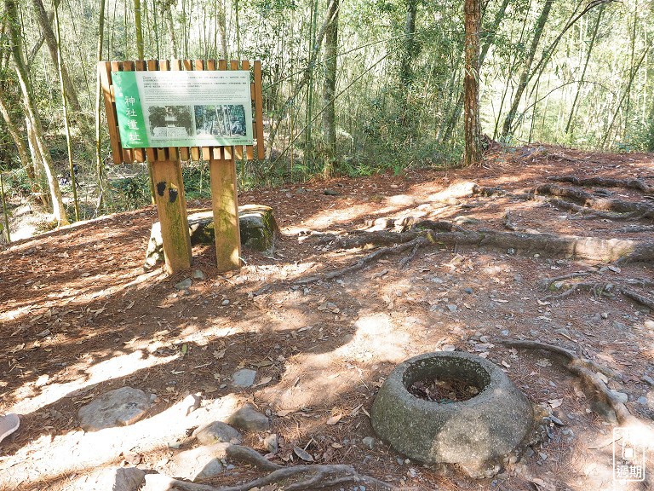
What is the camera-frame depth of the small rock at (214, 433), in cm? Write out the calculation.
Edges: (193, 434), (239, 432)
Physical span across the view ≈ 29.4 cm
Span in the image = √((239 − 193)² + (434 − 432)²) = 46 px
Focal length ≈ 440 px
Depth = focal length × physical span / span in the image = 440 × 29.4 / 46 = 281.2 cm
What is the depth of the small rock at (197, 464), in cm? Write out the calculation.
Edges: (168, 466), (224, 455)
Physical span across the view ≈ 34.0 cm
Span in the image = √((224 − 168)² + (466 − 455)²) = 57 px
Depth = focal length × physical span / span in the image = 440 × 34.0 / 57 = 262.5 cm
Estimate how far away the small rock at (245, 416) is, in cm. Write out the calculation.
Edges: (227, 420), (269, 420)
Physical span across the view ≈ 28.4 cm
Span in the image = 269 − 227 = 42 px
Depth = focal length × physical span / span in the image = 440 × 28.4 / 42 = 297.5 cm
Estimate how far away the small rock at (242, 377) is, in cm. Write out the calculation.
Edges: (232, 378), (255, 378)
Physical span across the view ≈ 18.4 cm
Span in the image = 255 − 232 = 23 px
Depth = focal length × physical span / span in the image = 440 × 18.4 / 23 = 352.0 cm
